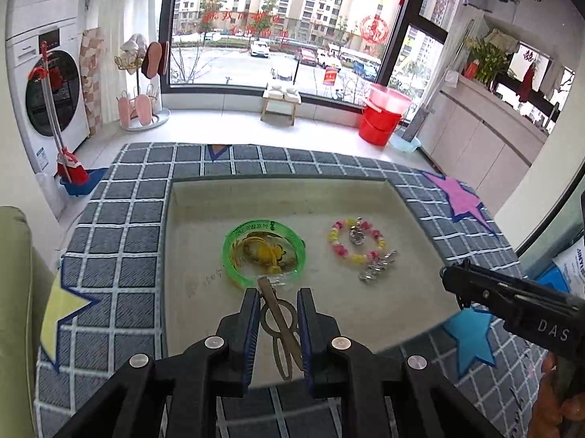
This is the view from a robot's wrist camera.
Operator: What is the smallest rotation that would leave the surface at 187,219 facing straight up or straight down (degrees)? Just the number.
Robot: 2
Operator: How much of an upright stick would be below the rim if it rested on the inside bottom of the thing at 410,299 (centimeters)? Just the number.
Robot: 2
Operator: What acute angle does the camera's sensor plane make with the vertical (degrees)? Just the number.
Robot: 44
